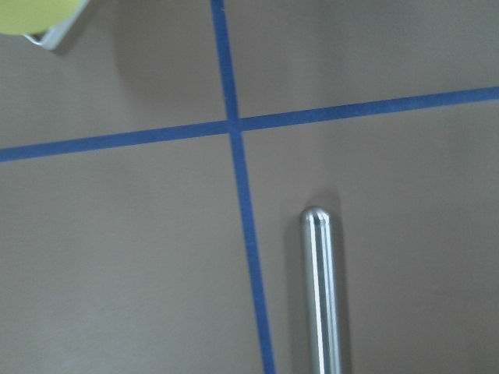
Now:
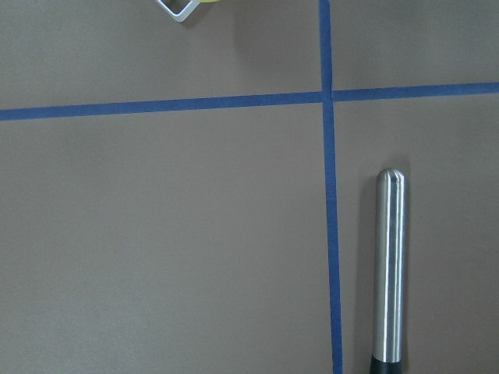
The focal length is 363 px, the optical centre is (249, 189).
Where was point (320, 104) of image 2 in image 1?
[227, 135]
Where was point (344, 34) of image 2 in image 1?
[247, 50]
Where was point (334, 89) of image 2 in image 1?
[241, 116]
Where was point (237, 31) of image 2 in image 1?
[119, 56]
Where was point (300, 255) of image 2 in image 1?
[219, 312]
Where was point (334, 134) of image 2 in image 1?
[246, 169]
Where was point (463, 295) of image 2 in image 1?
[415, 345]
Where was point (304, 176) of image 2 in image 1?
[215, 221]
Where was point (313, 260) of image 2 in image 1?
[235, 317]
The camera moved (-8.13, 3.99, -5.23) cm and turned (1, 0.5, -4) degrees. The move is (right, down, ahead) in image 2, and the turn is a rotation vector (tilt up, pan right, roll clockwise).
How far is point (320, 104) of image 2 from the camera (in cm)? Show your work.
Same point in image 1: (227, 135)
Lens distortion: small
With the camera's turn undone = (227, 135) rotated by (-1, -0.5, 4) degrees = (227, 140)
Disparity in x = 227 - 320 = -93 px
Pixels from centre = 227 - 249 = -22 px
Depth = (focal length * move right - pixels from centre * move ahead) / disparity = (363 * (-8.13) - (-22) * (-5.23)) / (-93) = (-2951.19 - 115.06) / (-93) = -3066.25 / (-93) = 33.0 cm
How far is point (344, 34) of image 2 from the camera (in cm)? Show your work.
Same point in image 1: (247, 50)
Lens distortion: small
With the camera's turn undone = (247, 50) rotated by (-1, -0.5, 4) degrees = (253, 57)
Disparity in x = 253 - 344 = -91 px
Pixels from centre = 253 - 249 = 4 px
Depth = (focal length * move right - pixels from centre * move ahead) / disparity = (363 * (-8.13) - 4 * (-5.23)) / (-91) = (-2951.19 - (-20.92)) / (-91) = -2930.27 / (-91) = 32.2 cm
